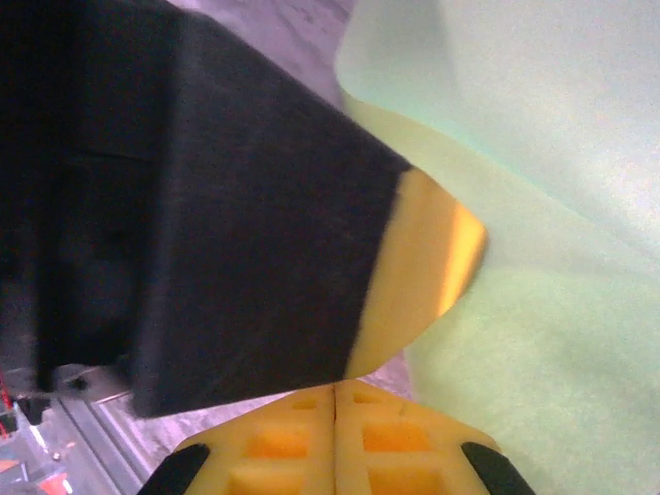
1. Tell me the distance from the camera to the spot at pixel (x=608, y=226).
3 in
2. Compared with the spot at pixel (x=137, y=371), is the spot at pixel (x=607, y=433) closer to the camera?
no
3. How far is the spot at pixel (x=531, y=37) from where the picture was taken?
3 in
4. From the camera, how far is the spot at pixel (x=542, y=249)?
3 in
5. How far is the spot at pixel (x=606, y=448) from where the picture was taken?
3 in
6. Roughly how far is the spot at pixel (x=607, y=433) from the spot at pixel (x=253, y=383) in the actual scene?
3 in
